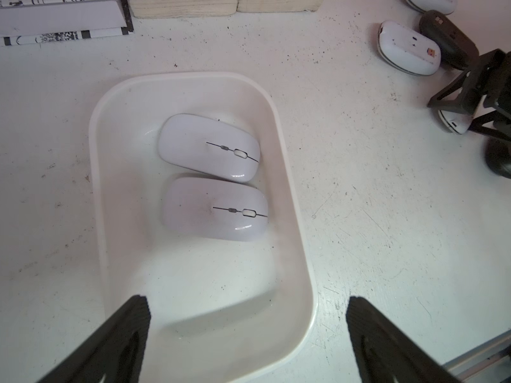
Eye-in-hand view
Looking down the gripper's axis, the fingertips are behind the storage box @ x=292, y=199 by 10.9 cm.
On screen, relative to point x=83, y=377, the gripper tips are higher.
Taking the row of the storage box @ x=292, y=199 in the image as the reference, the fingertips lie below it.
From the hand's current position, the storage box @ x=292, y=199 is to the right.
